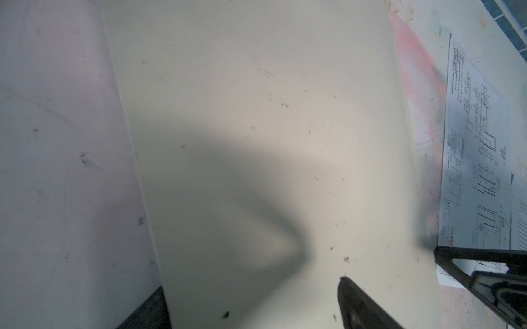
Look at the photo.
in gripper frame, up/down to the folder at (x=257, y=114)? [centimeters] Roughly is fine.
up by 7 cm

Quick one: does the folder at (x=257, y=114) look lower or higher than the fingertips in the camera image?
higher

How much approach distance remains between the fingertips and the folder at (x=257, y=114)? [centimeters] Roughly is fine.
about 6 cm

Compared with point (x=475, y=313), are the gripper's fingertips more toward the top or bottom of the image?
top

